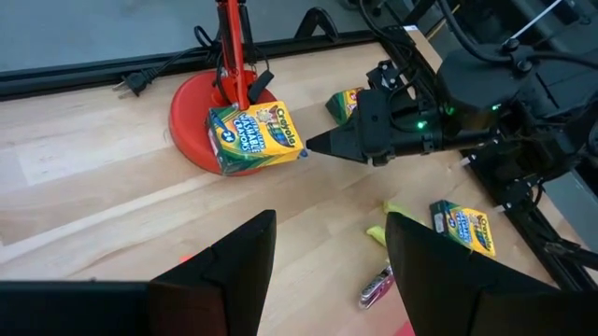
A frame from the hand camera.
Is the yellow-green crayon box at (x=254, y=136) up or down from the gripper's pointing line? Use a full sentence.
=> For pointing at the yellow-green crayon box at (x=254, y=136), the required vertical shift in the gripper's frame is down.
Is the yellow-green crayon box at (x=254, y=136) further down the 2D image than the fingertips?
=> No.
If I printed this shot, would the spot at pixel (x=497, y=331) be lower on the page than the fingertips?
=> Yes.
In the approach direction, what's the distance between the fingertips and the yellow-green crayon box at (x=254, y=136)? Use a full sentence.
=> Counting only the direction the gripper points, the yellow-green crayon box at (x=254, y=136) is ahead of the jaw tips by 0.250 m.
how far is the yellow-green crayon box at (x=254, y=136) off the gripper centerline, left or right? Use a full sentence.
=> Compared with the fingertips, the yellow-green crayon box at (x=254, y=136) sits off to the side by 0.066 m left.
